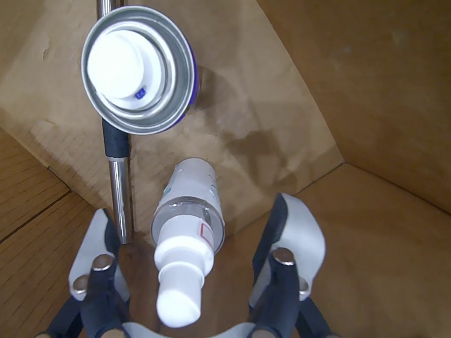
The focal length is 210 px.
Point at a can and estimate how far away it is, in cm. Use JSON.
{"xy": [135, 44], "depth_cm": 9.1}
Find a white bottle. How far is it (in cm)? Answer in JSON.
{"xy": [188, 231], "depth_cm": 9.0}
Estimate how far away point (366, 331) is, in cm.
9.0
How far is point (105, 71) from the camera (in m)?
0.095
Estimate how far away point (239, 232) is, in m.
0.220
